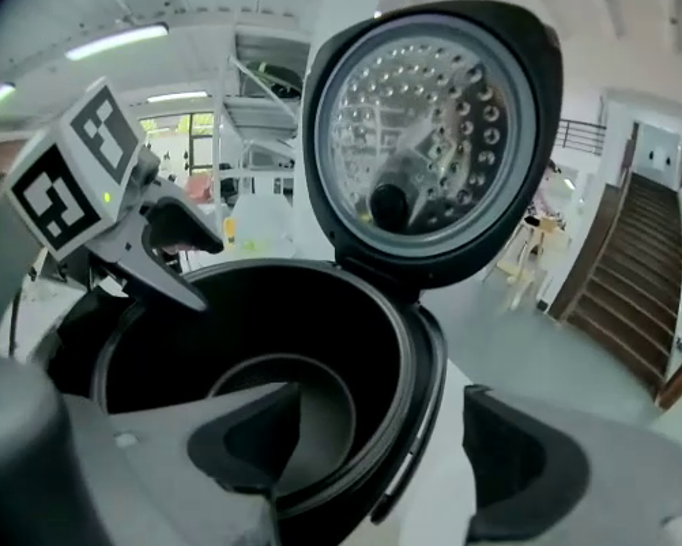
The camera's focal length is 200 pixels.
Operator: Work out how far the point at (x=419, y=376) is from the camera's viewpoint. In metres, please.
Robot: Close to 0.126 meters.
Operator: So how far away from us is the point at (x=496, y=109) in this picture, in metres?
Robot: About 0.097 meters.
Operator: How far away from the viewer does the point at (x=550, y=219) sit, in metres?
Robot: Roughly 0.987 meters.
